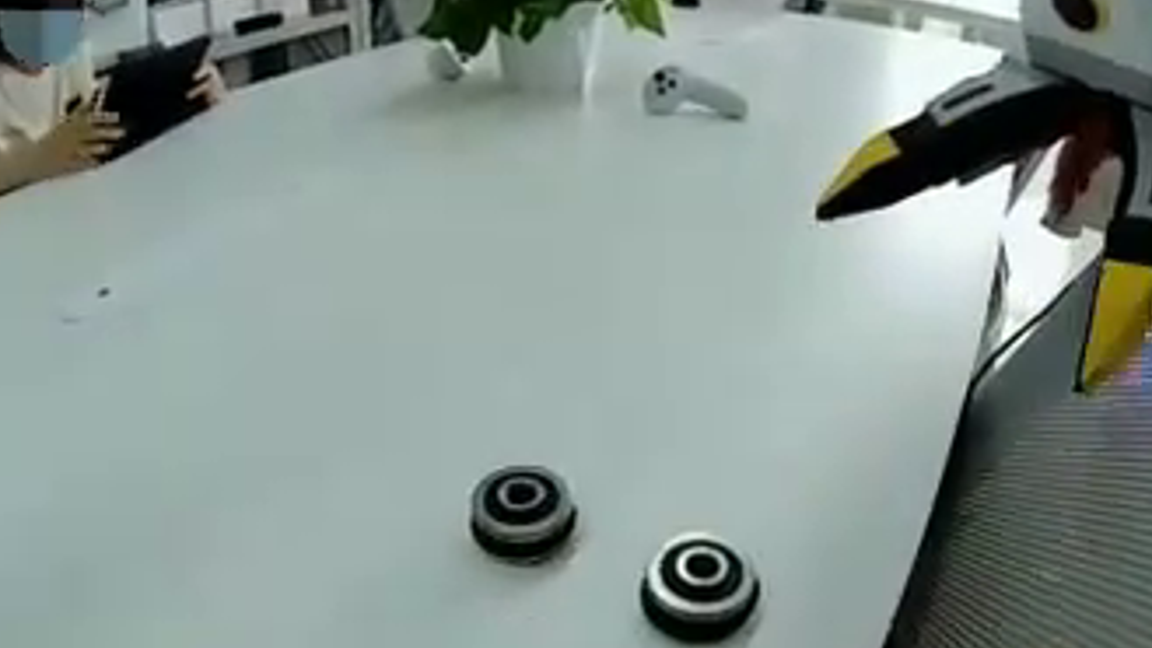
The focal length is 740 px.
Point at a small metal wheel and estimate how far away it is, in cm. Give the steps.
Location: (702, 586)
Opposite edges: (660, 629), (737, 552)
Span in the image = sqrt((737 - 660)**2 + (629 - 552)**2) = 109 px
Real span ~ 4.2 cm
Distance from the camera = focal length * real span / span in the image = 740 * 4.2 / 109 = 28.5 cm
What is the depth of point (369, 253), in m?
0.532
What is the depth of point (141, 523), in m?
0.290
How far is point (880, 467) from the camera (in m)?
0.349
